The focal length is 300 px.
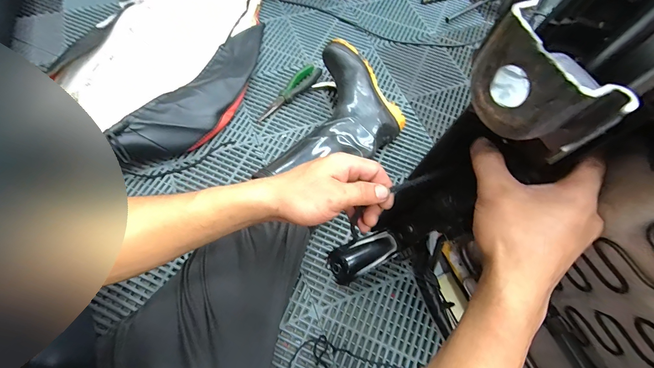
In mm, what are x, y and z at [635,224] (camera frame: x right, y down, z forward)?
(225, 30, 220)

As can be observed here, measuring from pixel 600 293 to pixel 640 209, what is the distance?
121 mm

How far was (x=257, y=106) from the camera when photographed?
2.470 ft

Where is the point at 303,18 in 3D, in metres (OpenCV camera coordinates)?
(-0.071, -0.491, 0.896)

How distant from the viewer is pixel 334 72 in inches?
26.35

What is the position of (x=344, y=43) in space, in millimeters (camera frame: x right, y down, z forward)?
(37, -306, 659)

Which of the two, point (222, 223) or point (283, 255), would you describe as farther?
point (283, 255)

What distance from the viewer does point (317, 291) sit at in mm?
568

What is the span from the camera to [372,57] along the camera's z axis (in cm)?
83.4

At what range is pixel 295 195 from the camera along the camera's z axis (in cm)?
27.6

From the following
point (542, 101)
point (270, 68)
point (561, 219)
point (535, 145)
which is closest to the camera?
point (542, 101)

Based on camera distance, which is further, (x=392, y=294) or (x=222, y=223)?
(x=392, y=294)

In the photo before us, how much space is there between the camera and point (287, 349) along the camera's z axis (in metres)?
0.52

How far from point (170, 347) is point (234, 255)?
136 millimetres

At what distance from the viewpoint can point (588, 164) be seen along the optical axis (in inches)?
9.54

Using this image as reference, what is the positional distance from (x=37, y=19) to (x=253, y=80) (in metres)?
0.63

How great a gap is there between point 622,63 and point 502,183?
100 mm

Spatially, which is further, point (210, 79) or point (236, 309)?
point (210, 79)

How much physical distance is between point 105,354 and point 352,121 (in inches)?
21.67

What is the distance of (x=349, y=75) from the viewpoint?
0.66 m

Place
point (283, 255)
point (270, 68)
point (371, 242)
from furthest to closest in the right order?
point (270, 68)
point (371, 242)
point (283, 255)

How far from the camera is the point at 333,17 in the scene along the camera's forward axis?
895 millimetres

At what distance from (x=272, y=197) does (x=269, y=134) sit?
46.0 cm
